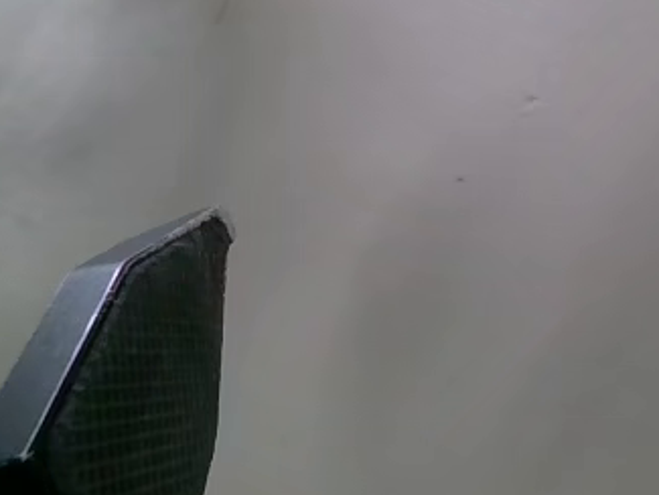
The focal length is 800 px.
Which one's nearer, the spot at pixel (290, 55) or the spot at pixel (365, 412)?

The spot at pixel (365, 412)

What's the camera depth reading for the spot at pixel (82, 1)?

~11.5 inches

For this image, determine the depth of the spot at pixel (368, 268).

~6.8 inches

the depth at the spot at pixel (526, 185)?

~6.4 inches

